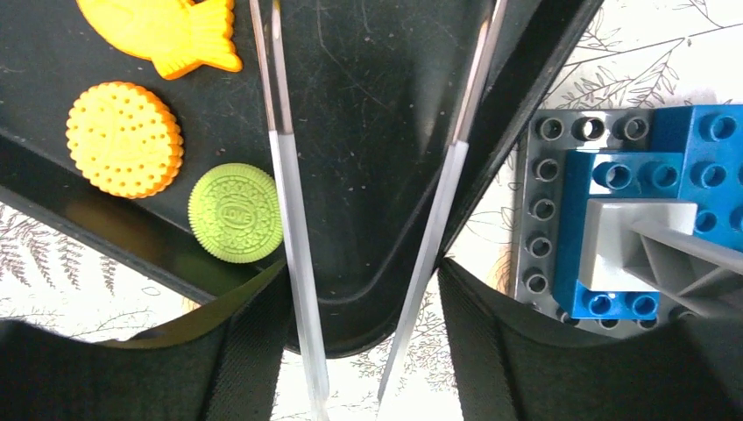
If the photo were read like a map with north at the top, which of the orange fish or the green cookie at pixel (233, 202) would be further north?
the orange fish

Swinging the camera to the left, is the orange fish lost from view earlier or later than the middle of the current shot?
later

